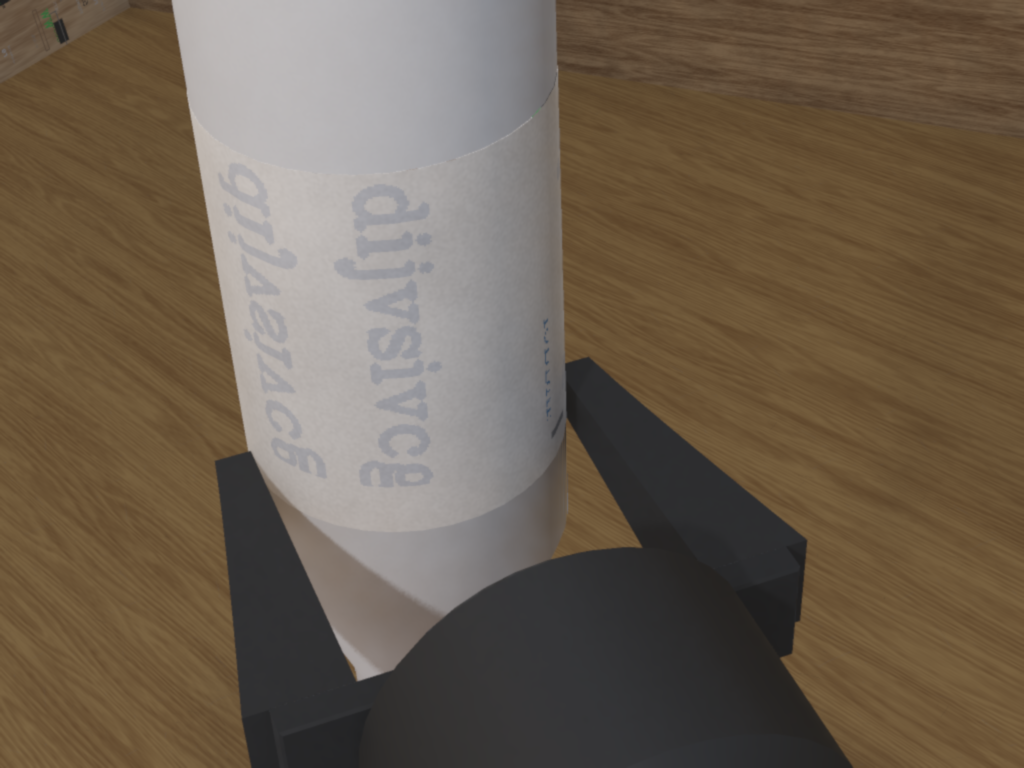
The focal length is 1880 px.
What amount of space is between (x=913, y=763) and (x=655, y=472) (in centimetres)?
139.4

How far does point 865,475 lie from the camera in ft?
6.524

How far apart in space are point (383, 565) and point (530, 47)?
101 mm

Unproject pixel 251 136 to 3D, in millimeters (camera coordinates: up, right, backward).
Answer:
(37, -39, -284)

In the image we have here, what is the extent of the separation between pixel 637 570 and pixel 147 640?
69.92 inches

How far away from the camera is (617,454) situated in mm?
336

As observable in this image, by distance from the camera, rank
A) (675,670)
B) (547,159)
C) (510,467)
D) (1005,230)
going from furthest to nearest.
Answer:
(1005,230), (510,467), (547,159), (675,670)

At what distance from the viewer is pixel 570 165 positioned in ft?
8.840

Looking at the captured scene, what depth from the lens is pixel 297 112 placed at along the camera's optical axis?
0.277 metres

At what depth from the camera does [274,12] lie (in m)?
0.267

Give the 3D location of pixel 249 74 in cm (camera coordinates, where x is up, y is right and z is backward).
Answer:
(4.6, -3.9, -27.6)

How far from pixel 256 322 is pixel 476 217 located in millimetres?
44

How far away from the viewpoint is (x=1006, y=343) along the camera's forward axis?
2.136 m

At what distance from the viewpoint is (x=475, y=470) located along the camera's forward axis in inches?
12.83

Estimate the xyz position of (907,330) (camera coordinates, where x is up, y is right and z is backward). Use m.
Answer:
(0.062, 0.462, -2.194)

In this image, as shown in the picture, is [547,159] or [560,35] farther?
[560,35]

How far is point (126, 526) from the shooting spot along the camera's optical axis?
216.9cm

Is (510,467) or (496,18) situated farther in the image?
(510,467)

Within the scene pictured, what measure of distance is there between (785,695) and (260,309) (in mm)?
106

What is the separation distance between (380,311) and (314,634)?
0.174ft

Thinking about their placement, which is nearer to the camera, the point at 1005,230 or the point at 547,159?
the point at 547,159

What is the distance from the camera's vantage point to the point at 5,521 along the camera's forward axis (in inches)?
87.57

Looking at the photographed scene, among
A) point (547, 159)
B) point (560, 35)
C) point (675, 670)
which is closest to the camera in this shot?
point (675, 670)
